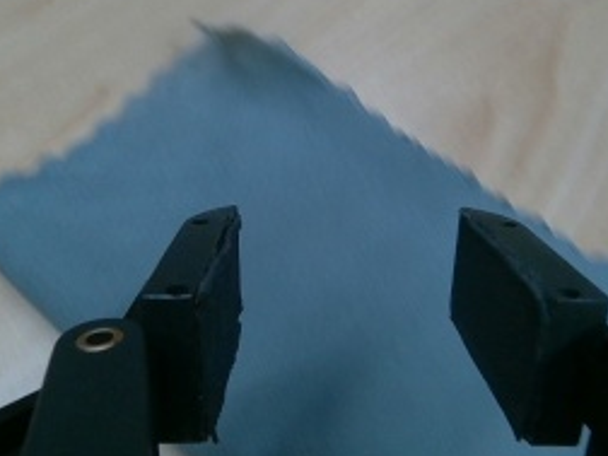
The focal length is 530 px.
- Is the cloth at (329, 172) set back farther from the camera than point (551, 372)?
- yes
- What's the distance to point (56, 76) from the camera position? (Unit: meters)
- That's 0.192 meters.
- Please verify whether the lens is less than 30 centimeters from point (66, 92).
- yes
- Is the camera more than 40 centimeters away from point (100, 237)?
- no
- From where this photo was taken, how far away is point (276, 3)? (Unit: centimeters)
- 21.5 centimeters from the camera.
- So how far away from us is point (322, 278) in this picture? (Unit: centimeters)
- Estimated at 15.6 centimeters.
